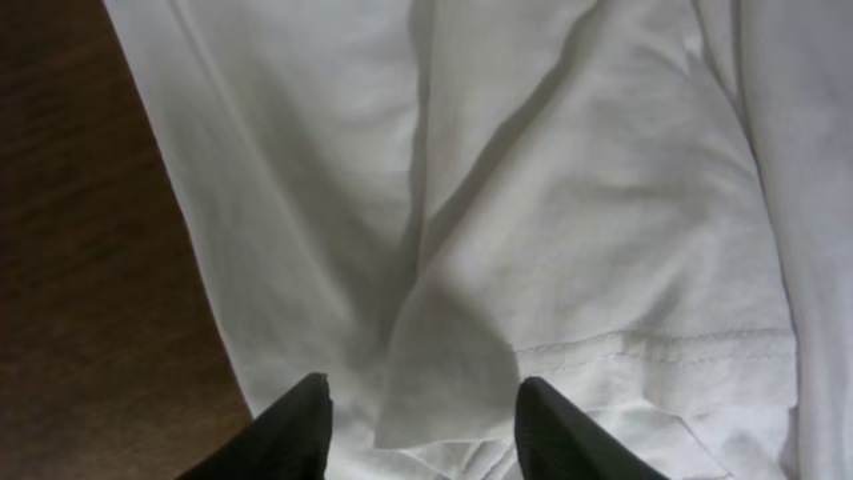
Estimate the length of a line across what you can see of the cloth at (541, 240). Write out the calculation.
Real span ≈ 16.8 cm
Edges: (192, 240), (843, 240)
Apparent span = 843 - 192 = 651 px
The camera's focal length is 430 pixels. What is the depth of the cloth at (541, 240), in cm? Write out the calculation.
Depth = focal length * real span / apparent span = 430 * 16.8 / 651 = 11.1 cm
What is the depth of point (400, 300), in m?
0.108
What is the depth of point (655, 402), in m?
0.108
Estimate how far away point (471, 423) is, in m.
0.102
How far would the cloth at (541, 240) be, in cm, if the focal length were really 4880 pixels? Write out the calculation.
Depth = focal length * real span / apparent span = 4880 * 16.8 / 651 = 125.9 cm
